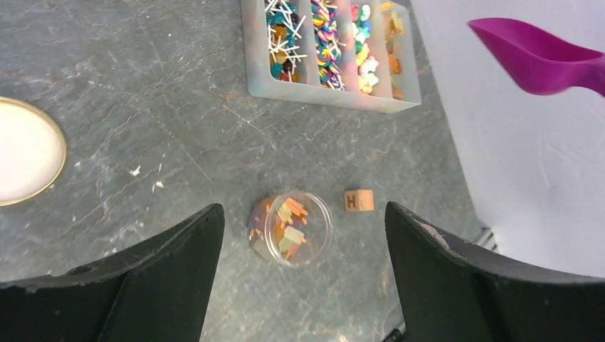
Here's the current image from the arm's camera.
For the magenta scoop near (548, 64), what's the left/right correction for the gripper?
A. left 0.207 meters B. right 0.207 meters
B.

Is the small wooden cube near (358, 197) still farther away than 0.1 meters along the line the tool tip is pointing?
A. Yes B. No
A.

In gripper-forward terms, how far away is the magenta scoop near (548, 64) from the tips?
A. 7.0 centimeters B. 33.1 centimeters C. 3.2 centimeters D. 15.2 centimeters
D.

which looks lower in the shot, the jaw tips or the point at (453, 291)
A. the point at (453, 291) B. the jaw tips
A.

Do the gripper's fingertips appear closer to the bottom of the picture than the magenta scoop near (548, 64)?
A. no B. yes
B.

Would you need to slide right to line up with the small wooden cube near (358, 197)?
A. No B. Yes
B.

